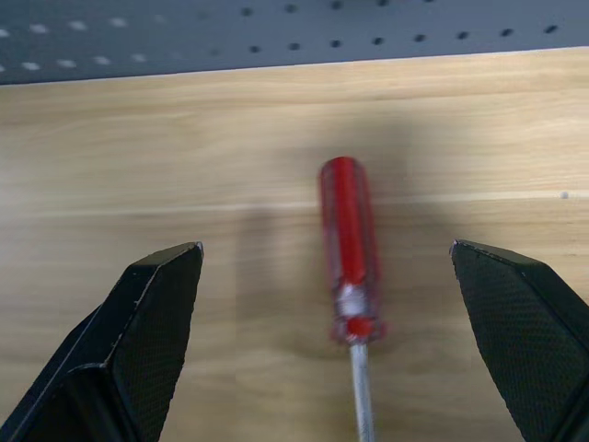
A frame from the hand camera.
### As seen in the photo, which lies farther from the camera: point <406, 100> or point <581, 320>?
Point <406, 100>.

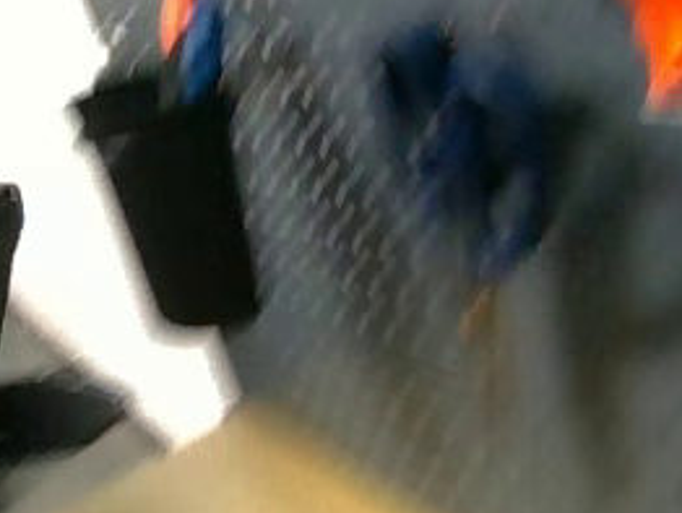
### As seen in the photo, which lies farther from the camera: point <436, 467> or point <227, 118>?
Point <436, 467>.

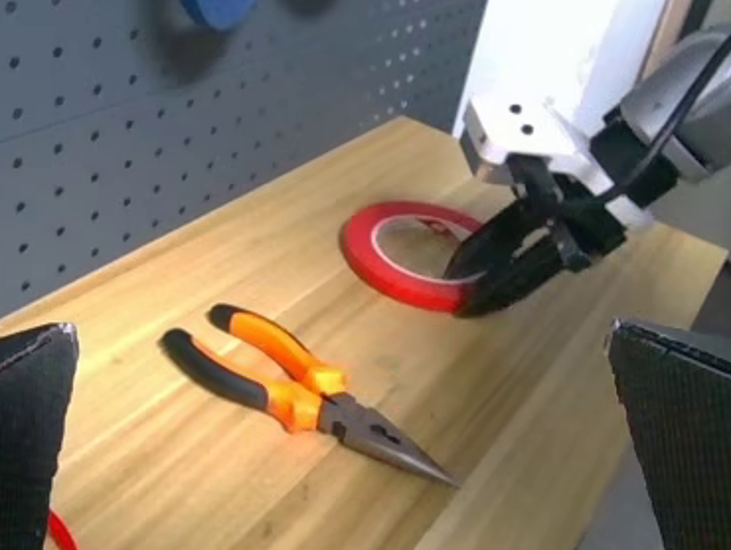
### As seen in the photo, which lies farther from the camera: point <334, 277> or point <479, 547>?
Point <334, 277>.

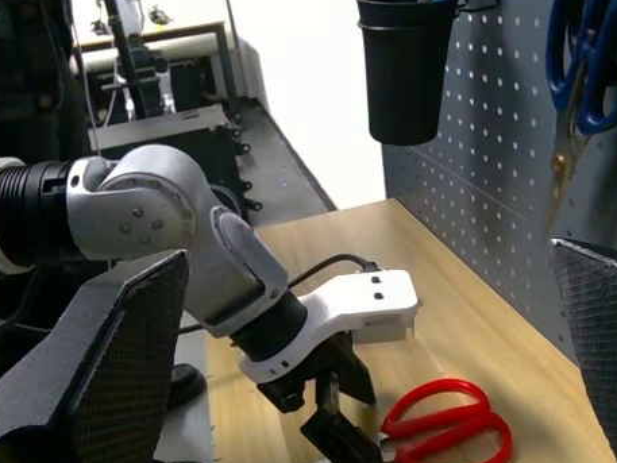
### As seen in the photo, which lies farther from the camera: point <461, 127> or point <605, 270>?
Point <461, 127>.

